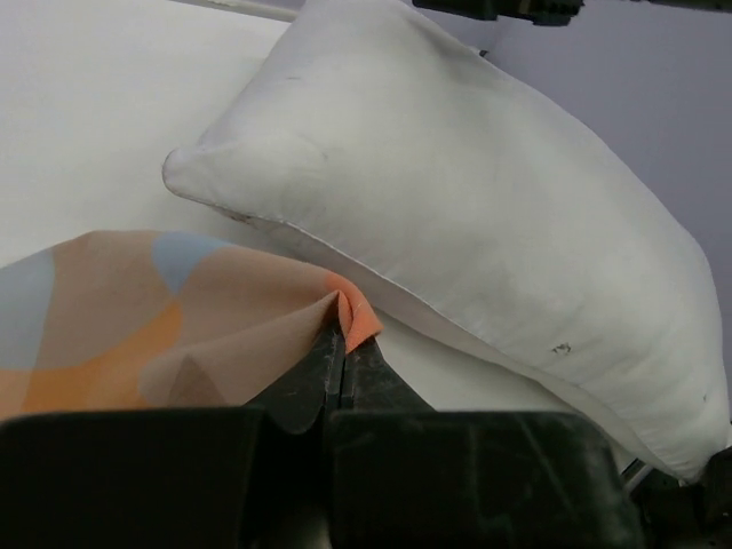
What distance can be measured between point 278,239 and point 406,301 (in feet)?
0.405

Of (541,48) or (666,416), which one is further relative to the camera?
(541,48)

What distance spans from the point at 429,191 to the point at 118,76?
1.076 ft

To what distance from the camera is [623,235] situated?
1.361 ft

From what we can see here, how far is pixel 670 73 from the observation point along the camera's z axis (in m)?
0.674

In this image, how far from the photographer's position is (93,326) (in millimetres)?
267

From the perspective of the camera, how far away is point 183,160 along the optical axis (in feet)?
0.893

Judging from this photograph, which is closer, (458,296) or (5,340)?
(5,340)

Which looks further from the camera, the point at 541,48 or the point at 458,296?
the point at 541,48

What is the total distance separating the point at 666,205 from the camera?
2.329 ft

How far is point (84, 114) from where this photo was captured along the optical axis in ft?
1.272

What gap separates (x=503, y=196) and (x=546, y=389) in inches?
10.47

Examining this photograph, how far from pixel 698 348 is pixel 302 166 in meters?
0.418

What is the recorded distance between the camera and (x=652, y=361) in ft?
1.356

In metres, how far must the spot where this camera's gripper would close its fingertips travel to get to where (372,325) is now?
0.020

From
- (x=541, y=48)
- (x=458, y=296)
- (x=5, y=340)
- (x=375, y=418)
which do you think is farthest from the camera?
(x=541, y=48)

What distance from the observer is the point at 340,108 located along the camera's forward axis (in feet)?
0.971

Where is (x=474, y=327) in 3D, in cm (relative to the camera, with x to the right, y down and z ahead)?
(9.2, 4.1, 39.2)

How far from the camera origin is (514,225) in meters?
0.359

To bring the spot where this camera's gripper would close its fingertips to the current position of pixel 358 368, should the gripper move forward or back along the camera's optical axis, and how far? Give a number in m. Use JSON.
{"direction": "back", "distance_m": 0.049}

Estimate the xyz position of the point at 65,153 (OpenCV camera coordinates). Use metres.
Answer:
(-0.249, -0.104, 0.363)

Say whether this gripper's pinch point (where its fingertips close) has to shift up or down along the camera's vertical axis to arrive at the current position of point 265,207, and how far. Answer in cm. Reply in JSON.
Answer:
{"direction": "up", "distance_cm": 6.4}

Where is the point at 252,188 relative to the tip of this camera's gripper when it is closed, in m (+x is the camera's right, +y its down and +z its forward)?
(-0.067, -0.074, 0.129)

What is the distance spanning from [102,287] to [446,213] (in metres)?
0.237

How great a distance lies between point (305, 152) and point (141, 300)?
5.20 inches

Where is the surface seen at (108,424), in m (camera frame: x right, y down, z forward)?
(-0.020, 0.011, 0.034)

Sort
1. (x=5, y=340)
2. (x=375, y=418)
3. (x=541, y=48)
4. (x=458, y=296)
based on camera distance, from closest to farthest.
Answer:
(x=375, y=418)
(x=5, y=340)
(x=458, y=296)
(x=541, y=48)
